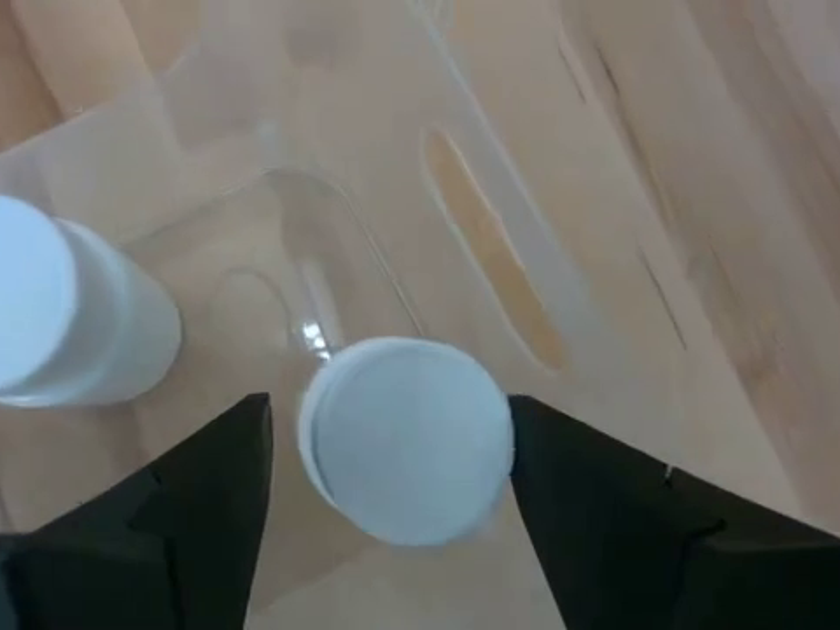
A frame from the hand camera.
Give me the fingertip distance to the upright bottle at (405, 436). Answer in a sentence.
The straight-line distance between the gripper tips and the upright bottle at (405, 436) is 1.4 centimetres.
